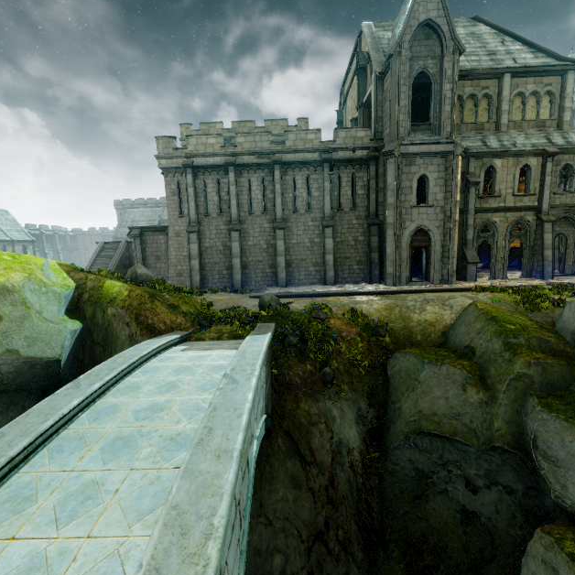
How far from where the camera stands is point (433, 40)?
1786 centimetres

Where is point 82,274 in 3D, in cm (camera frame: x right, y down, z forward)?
(-801, -52, 1149)

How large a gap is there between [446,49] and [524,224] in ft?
40.1

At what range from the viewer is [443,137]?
1819cm

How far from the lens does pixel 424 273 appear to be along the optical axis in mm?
21548

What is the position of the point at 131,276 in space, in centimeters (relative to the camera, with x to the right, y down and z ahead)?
(-687, -47, 1290)

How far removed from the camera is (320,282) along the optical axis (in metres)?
21.6

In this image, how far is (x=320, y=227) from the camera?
21.3m

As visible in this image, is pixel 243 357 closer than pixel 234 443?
No

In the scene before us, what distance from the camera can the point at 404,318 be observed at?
14.3 m

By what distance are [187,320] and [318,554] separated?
9.00 metres

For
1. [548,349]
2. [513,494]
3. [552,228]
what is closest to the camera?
[513,494]

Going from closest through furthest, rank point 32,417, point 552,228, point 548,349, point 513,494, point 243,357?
1. point 32,417
2. point 243,357
3. point 513,494
4. point 548,349
5. point 552,228

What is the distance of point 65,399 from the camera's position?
5348mm

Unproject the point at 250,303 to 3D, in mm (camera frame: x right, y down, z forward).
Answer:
(-2031, 874, 16038)

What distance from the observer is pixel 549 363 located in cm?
862

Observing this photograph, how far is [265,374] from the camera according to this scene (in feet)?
29.0

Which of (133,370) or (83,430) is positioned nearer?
(83,430)

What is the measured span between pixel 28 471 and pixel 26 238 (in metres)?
70.6

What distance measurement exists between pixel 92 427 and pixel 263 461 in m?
6.78

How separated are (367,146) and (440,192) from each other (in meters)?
5.76

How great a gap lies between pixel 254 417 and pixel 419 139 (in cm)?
1921

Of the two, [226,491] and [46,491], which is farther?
[46,491]
